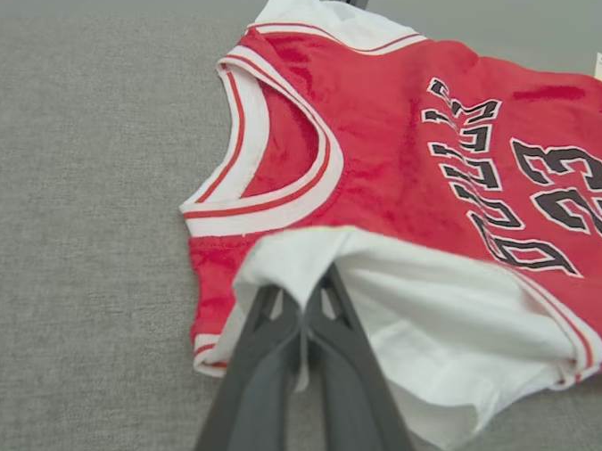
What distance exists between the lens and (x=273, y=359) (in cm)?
7.2

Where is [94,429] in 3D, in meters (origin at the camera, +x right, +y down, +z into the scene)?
(-0.077, 0.076, 0.161)

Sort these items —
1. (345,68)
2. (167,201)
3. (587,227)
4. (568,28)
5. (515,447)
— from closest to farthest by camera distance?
1. (515,447)
2. (167,201)
3. (587,227)
4. (345,68)
5. (568,28)

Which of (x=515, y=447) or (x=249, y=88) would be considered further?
(x=249, y=88)

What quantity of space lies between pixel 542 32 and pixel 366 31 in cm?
63.7

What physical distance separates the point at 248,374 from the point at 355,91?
0.267m

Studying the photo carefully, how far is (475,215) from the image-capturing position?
0.790ft

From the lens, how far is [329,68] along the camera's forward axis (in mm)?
317

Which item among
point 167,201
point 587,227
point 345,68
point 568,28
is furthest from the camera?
point 568,28

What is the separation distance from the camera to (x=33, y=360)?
0.558 ft

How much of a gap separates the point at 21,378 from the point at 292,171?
160mm

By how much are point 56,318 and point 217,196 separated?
9.2cm

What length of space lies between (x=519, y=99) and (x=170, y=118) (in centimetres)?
26.7

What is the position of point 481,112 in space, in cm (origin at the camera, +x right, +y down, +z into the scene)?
(13.1, -8.2, 31.5)

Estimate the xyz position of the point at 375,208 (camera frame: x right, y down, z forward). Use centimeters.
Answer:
(4.2, -1.0, 24.3)

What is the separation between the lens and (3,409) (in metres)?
0.159

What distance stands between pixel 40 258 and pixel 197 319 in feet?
0.252

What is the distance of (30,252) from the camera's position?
0.196 metres

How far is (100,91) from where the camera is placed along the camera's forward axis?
275mm

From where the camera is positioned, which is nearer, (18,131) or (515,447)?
(515,447)

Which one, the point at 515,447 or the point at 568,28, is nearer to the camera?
the point at 515,447

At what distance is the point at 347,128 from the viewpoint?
28.2 cm

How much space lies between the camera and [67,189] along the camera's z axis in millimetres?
220
